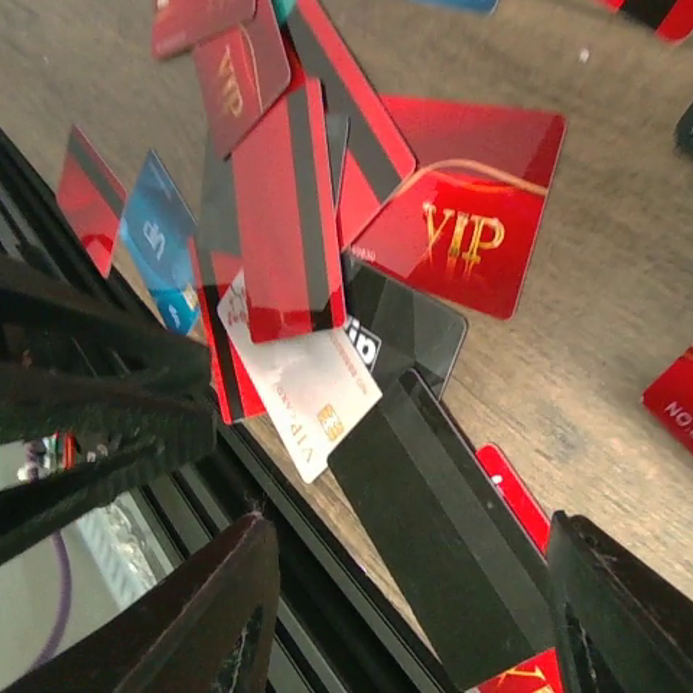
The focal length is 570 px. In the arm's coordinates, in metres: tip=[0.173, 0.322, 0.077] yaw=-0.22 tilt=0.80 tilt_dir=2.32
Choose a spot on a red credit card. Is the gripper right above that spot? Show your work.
Red credit card: pixel (455, 234)
Where the gripper would land: (571, 477)
Offset right in the image: about -0.034 m
Offset up in the image: about 0.064 m
Image right, in the arm's axes = (cos(yaw), sin(yaw)) = (cos(-0.22), sin(-0.22)) = (0.976, -0.218)
Image up, in the arm's axes = (-sin(yaw), cos(yaw)) = (0.218, 0.976)
Move = offset right * image right + offset up * image up = -0.034 * (0.976, -0.218) + 0.064 * (0.218, 0.976) = (-0.019, 0.070) m
Goal = tip + move = (0.173, 0.322) + (-0.019, 0.070) = (0.154, 0.392) m
Length of the move = sqrt((-0.019)^2 + 0.070^2) = 0.073 m
Lined up (within 0.02 m)? 0.073 >= 0.02, so no
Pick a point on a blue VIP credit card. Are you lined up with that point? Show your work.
Blue VIP credit card: pixel (156, 223)
Where the gripper would land: (571, 477)
Offset right in the image: about -0.208 m
Offset up in the image: about 0.090 m
Image right, in the arm's axes = (cos(yaw), sin(yaw)) = (cos(-0.22), sin(-0.22)) = (0.976, -0.218)
Image up, in the arm's axes = (-sin(yaw), cos(yaw)) = (0.218, 0.976)
Move = offset right * image right + offset up * image up = -0.208 * (0.976, -0.218) + 0.090 * (0.218, 0.976) = (-0.183, 0.133) m
Goal = tip + move = (0.173, 0.322) + (-0.183, 0.133) = (-0.010, 0.455) m
Length of the move = sqrt((-0.183)^2 + 0.133^2) = 0.226 m
Lined up (within 0.02 m)? 0.226 >= 0.02, so no
